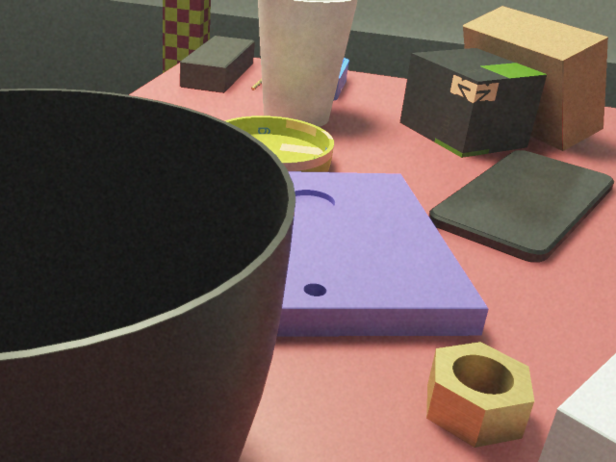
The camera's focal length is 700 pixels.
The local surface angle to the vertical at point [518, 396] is 90 deg.
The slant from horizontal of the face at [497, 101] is 90 deg.
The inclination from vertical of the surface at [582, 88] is 0 deg.
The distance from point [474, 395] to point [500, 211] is 20 centimetres.
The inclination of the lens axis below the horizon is 29 deg.
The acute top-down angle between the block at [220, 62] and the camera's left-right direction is 80 deg.
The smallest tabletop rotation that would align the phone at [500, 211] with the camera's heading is 32 deg.
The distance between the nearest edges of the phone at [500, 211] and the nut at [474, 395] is 12 centimetres.
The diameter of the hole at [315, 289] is 1 centimetre.
